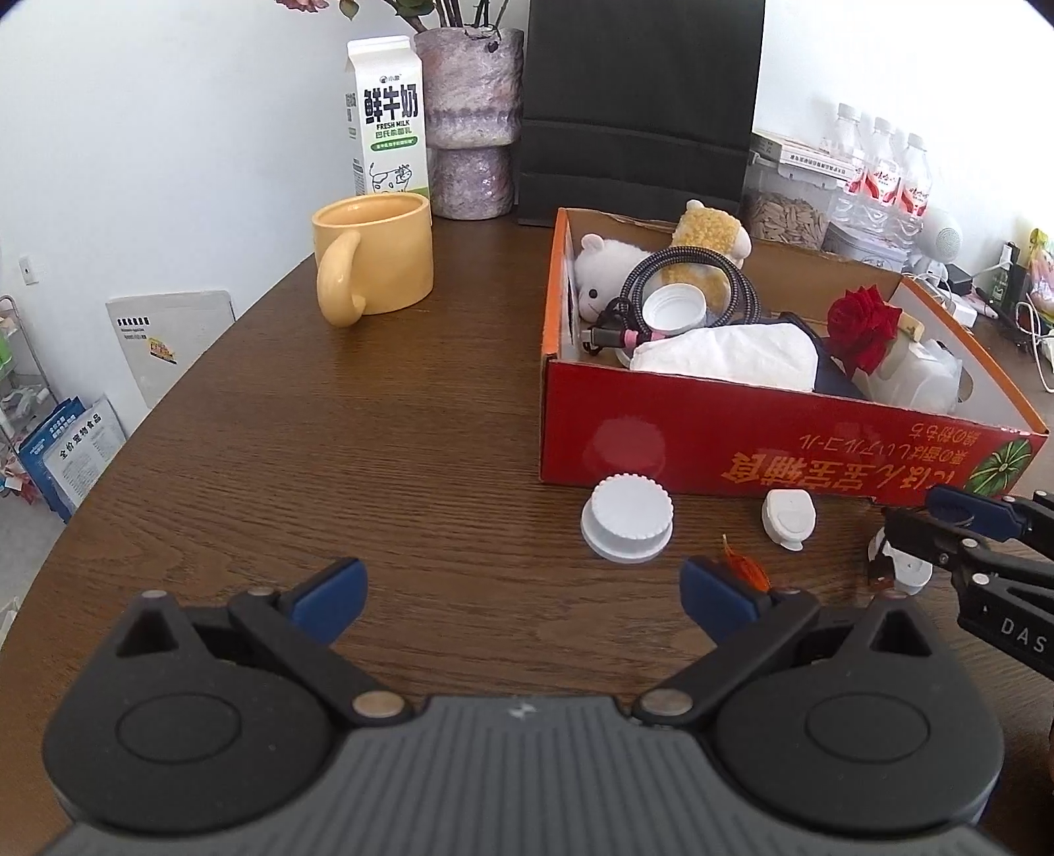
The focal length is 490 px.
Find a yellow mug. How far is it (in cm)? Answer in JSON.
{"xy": [371, 241], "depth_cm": 32.2}
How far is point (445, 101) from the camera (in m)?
0.437
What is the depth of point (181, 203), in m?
0.654
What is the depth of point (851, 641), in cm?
6.7
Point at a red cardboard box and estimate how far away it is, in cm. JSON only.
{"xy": [697, 435], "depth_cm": 20.3}
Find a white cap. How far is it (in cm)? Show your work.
Pixel: (627, 515)
Edges: (581, 516), (672, 521)
Span in the image = √((672 − 581)² + (521 − 516)²) = 91 px
True span ≈ 3.9 cm
Depth = focal length × true span ÷ span in the image = 490 × 3.9 ÷ 91 = 21.0 cm
